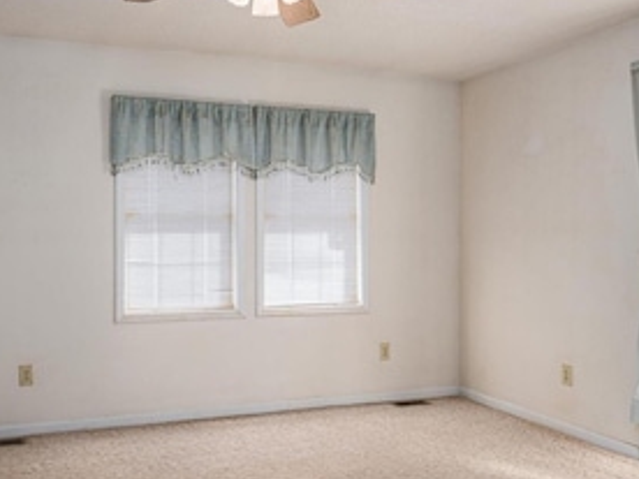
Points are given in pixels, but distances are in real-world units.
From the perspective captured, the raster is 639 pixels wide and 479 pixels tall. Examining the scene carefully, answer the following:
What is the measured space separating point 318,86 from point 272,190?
83cm

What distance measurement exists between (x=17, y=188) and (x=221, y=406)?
6.39ft

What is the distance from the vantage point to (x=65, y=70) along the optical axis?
4252 millimetres

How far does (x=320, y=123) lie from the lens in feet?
16.3

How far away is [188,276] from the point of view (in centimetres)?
463

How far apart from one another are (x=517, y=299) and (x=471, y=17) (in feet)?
6.64

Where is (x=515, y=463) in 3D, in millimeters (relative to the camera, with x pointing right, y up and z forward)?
(1038, -1213, 3864)

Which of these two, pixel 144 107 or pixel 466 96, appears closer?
pixel 144 107

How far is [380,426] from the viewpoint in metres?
4.50

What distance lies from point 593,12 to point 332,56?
1622 mm

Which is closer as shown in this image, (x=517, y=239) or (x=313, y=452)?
(x=313, y=452)

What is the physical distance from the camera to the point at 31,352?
4145mm

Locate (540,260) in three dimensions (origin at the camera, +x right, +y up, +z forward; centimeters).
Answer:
(145, -14, 478)

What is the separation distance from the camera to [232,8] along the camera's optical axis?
371 centimetres

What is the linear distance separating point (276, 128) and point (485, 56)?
1.48 meters

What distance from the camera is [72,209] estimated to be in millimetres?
4278

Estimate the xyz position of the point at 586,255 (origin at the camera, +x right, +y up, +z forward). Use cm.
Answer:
(161, -10, 442)

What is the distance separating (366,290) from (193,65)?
2035 mm

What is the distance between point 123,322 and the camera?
439 cm

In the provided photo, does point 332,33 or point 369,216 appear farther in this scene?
point 369,216

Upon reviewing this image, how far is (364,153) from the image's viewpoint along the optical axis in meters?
5.13
